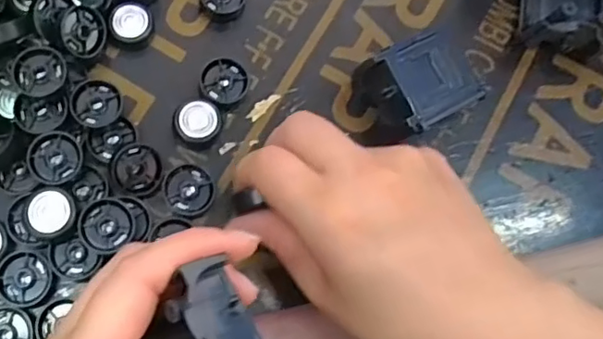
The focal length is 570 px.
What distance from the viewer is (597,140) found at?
32.4 centimetres

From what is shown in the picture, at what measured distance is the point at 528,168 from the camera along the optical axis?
308 millimetres

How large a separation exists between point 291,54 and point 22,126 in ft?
0.458

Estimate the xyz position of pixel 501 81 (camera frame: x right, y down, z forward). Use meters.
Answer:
(0.097, -0.044, 0.318)

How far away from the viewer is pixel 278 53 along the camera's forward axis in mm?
298

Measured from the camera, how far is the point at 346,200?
209 millimetres

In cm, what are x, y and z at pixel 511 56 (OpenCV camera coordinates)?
(10.4, -5.8, 32.5)

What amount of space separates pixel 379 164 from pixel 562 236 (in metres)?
0.126

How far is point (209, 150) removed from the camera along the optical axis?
27.6cm

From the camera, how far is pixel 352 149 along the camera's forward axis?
0.730ft

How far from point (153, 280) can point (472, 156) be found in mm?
188

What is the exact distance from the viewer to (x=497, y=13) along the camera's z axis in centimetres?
33.0

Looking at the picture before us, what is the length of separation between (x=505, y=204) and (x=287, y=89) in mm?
118

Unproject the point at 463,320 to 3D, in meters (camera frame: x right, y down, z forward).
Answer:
(0.053, 0.052, 0.213)

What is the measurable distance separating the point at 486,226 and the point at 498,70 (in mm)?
113

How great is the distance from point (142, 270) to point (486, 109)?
20.6cm

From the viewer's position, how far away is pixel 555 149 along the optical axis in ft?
1.026

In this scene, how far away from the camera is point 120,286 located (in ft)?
0.547
